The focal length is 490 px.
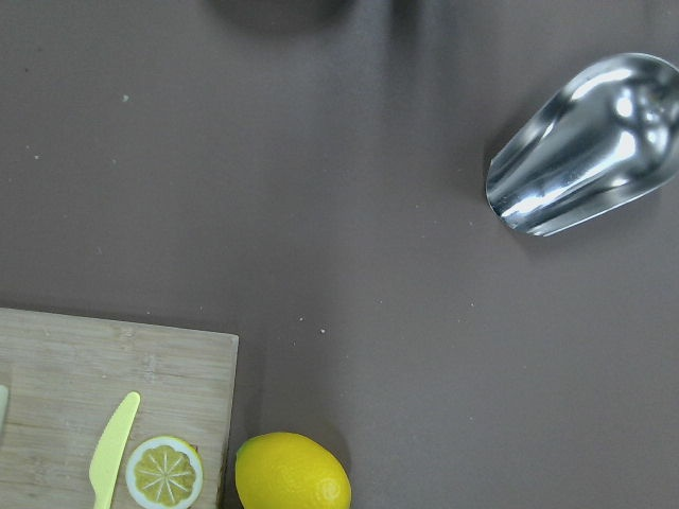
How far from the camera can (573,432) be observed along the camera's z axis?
0.38m

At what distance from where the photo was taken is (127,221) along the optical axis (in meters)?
0.40

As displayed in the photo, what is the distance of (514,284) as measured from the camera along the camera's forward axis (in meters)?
0.38

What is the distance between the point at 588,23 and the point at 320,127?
0.23 m

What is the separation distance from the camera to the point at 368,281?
1.280ft

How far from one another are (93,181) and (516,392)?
0.38 m

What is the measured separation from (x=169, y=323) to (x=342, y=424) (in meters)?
0.16

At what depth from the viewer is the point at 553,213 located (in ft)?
1.21

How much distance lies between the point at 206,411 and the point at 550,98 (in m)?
0.36

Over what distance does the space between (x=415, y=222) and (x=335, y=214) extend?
6.4 centimetres

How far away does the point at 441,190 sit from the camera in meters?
0.39

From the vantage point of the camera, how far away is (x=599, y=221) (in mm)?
382

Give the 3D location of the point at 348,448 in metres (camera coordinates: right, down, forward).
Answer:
(0.006, 0.154, 0.386)

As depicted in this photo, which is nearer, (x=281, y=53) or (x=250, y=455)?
(x=250, y=455)

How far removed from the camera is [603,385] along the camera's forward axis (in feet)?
1.24

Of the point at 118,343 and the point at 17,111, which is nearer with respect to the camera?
the point at 118,343

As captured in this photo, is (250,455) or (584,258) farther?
(584,258)

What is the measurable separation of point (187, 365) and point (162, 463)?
76mm

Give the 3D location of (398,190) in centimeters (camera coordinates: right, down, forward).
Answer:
(4.6, -5.0, 39.1)

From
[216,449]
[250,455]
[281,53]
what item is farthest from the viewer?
[281,53]

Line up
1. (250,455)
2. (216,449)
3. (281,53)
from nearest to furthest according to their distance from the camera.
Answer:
(250,455), (216,449), (281,53)

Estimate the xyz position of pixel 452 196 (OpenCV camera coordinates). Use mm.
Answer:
(88, -45, 389)

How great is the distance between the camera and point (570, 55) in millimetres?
388
